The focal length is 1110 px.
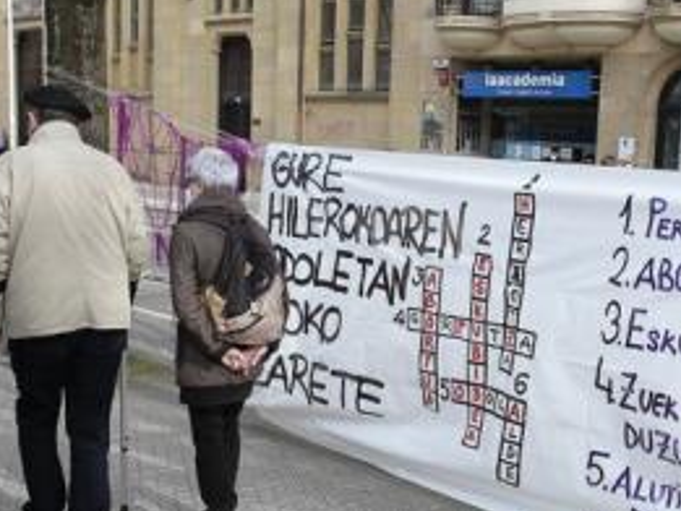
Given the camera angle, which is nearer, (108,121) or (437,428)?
(437,428)

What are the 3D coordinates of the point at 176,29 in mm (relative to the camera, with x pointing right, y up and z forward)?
(-5009, 6949, 35964)

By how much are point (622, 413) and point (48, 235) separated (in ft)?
7.71

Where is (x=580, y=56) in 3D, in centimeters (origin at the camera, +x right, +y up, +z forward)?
(510, 420, 2352)

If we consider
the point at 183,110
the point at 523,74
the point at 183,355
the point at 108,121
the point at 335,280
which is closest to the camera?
the point at 183,355

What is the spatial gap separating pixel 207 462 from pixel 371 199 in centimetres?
153

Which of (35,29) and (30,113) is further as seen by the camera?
(35,29)

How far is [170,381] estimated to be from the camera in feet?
27.8

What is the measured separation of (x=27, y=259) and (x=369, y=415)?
185 cm

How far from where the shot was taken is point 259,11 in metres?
32.6

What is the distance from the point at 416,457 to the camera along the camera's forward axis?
5227mm

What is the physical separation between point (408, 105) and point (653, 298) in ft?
76.7

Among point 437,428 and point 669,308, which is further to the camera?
point 437,428

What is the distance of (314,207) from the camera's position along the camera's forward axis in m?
5.95

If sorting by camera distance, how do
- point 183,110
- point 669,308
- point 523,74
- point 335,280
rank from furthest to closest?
point 183,110, point 523,74, point 335,280, point 669,308

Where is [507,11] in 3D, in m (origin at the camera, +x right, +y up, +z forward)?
(3.59, 5.16, 23.87)

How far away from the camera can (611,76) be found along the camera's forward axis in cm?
2277

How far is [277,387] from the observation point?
19.9 feet

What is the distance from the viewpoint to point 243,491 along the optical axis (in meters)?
5.85

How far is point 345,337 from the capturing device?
18.5 ft

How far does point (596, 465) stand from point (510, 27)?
20.6 meters

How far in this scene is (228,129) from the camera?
3522 cm

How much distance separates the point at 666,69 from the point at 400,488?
17875 millimetres
